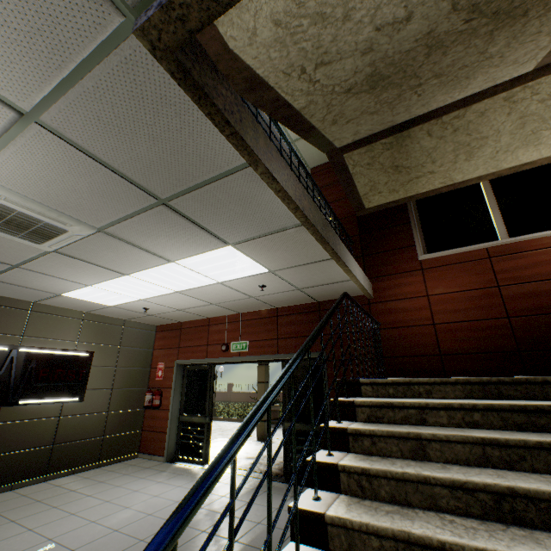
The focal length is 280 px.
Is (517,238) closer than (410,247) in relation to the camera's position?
Yes

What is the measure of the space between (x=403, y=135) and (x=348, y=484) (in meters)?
4.29

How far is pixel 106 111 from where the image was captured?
1.68m

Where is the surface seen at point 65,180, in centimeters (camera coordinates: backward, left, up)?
(-225, 172, 78)

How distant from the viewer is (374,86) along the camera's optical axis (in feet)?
8.19

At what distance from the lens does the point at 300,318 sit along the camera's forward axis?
588 centimetres

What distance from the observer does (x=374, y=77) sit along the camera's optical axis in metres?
2.34

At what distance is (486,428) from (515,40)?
3.16 meters

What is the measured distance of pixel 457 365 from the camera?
4.33m

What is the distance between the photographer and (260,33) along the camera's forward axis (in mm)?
1514

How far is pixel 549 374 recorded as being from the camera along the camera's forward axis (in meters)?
3.80

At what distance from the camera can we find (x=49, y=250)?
332cm

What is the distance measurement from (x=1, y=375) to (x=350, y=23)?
7131mm

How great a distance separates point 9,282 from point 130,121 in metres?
4.54

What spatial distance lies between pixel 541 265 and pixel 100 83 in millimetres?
5771

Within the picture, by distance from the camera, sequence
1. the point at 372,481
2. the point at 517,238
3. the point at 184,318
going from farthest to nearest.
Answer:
the point at 184,318 → the point at 517,238 → the point at 372,481

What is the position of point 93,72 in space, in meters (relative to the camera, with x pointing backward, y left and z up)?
(-1.47, 0.97, 1.08)

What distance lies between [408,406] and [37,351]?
262 inches

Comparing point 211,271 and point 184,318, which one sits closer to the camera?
point 211,271

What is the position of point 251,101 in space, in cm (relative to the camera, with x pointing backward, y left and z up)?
(-219, 19, 138)

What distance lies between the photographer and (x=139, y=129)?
1.81 metres

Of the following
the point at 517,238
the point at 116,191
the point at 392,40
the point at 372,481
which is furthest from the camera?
the point at 517,238

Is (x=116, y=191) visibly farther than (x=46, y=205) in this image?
No
